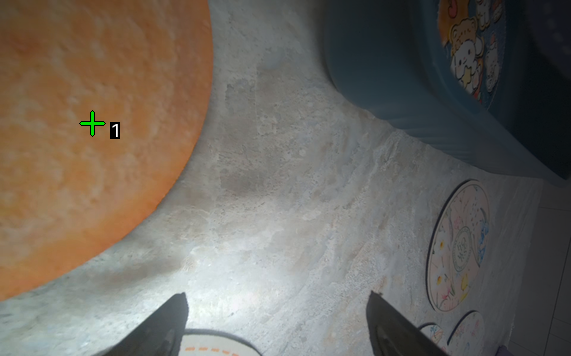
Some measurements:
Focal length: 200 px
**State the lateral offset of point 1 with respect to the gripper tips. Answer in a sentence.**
Measured sideways from the fingers, the position of point 1 is 7.7 centimeters left.

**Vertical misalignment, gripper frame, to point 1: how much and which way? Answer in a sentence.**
In the end effector's frame, point 1's up/down displacement from the approach line is 7.2 centimeters up.

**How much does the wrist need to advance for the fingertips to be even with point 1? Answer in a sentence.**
Along where the gripper points, the separation between its tips and point 1 is 2.1 centimeters.

